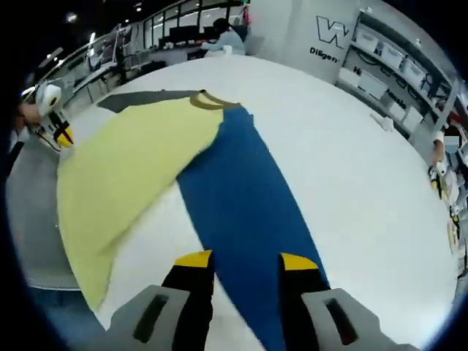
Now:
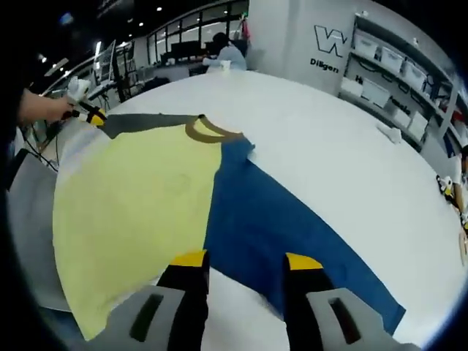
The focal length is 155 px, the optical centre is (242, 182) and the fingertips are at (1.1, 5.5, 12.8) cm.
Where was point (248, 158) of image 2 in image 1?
[248, 125]
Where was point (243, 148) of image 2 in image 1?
[241, 115]
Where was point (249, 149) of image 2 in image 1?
[247, 117]
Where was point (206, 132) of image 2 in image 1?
[208, 102]
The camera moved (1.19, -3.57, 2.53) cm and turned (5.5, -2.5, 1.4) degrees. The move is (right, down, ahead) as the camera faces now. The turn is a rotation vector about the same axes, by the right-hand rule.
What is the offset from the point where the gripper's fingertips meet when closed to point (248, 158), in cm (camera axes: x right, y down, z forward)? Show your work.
Same point in image 1: (248, 125)
Lens distortion: too large to triangulate
Estimated depth ≈ 24.4 cm
Right of the camera ≈ 1.1 cm
Down from the camera ≈ -3.9 cm
From the fingertips = (right, down, depth) - fingertips = (1.1, -3.9, 24.4) - (1.1, 5.5, 12.8) = (0.0, -9.4, 11.6) cm
Would the fingertips close on that exact spot? no
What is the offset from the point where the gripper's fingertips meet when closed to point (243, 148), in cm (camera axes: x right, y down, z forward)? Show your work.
Same point in image 1: (241, 115)
Lens distortion: too large to triangulate
Estimated depth ≈ 24.8 cm
Right of the camera ≈ 0.1 cm
Down from the camera ≈ -5.7 cm
From the fingertips = (right, down, depth) - fingertips = (0.1, -5.7, 24.8) - (1.1, 5.5, 12.8) = (-1.0, -11.2, 12.0) cm
Would the fingertips close on that exact spot? no
